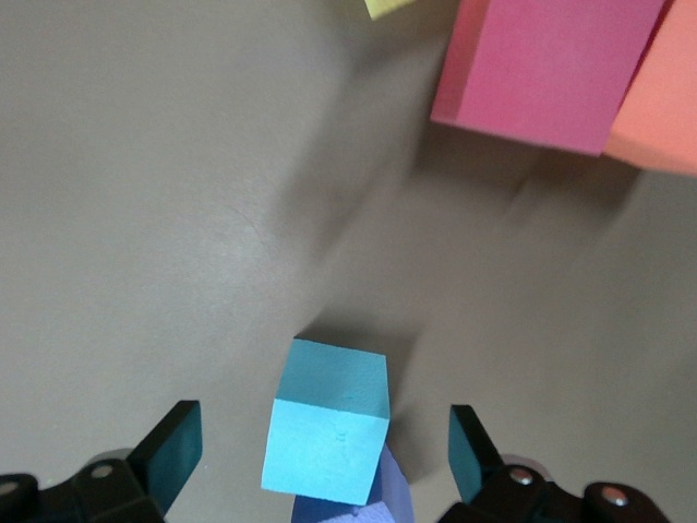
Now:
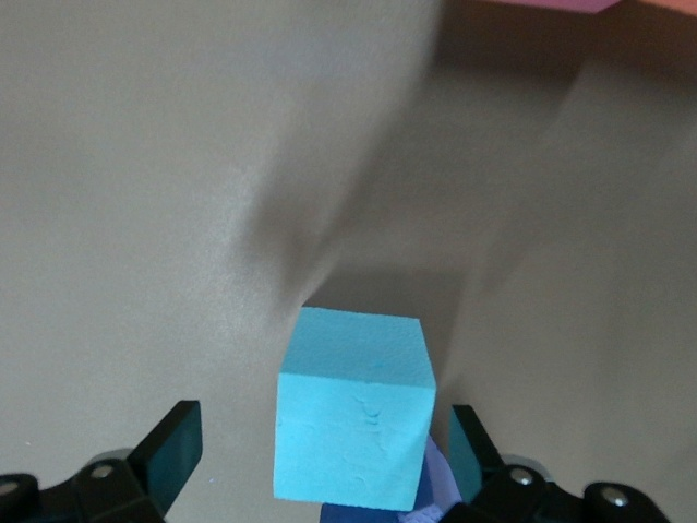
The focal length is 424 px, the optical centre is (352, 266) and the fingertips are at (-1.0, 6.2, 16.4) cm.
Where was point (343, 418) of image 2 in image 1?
[319, 434]
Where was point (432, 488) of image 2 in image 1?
[382, 489]
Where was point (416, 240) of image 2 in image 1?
[387, 296]
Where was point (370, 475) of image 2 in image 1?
[336, 477]
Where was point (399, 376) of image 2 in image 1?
[364, 406]
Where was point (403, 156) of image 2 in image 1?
[383, 232]
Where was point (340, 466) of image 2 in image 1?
[314, 469]
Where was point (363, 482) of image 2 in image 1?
[330, 481]
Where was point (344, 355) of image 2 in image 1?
[323, 386]
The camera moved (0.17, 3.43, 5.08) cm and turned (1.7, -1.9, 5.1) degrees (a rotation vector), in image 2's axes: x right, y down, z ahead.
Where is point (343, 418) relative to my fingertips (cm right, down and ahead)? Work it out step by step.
In image 1: (319, 434)
Lens distortion: small
Corrected for the turn = (319, 434) rotated by (-1.7, 1.9, -5.1) degrees = (349, 450)
Parallax in y = 450 - 418 = 32 px
Pixels from centre = 450 - 266 = 184 px
Depth = (focal length * move down - pixels from centre * move ahead) / parallax = (424 * 3.43 - 184 * 5.08) / 32 = (1454.32 - 934.72) / 32 = 519.6 / 32 = 16.2 cm
Right of the camera = (x - centre x) * depth / focal length = (343 - 352) * 16.2 / 424 = -0.3 cm
Down from the camera = (y - centre y) * depth / focal length = (418 - 266) * 16.2 / 424 = 5.8 cm
Offset = (right, down, depth) - fingertips = (-0.3, 5.8, 16.2) - (-1.0, 6.2, 16.4) = (0.7, -0.4, -0.2) cm
Between the fingers? yes
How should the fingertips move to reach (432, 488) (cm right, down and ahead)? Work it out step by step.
In image 1: (382, 489)
Lens distortion: small
Corrected for the turn = (382, 489) rotated by (-1.7, 1.9, -5.1) degrees = (417, 502)
Parallax in x = 417 - 432 = -15 px
Pixels from centre = 417 - 352 = 65 px
Depth = (focal length * move right - pixels from centre * move ahead) / parallax = (424 * 0.17 - 65 * 5.08) / (-15) = (72.08 - 330.2) / (-15) = -258.12 / (-15) = 17.2 cm
Right of the camera = (x - centre x) * depth / focal length = (432 - 352) * 17.2 / 424 = 3.2 cm
Down from the camera = (y - centre y) * depth / focal length = (488 - 266) * 17.2 / 424 = 9.0 cm
Offset = (right, down, depth) - fingertips = (3.2, 9.0, 17.2) - (-1.0, 6.2, 16.4) = (4.2, 2.8, 0.8) cm
Between the fingers? no
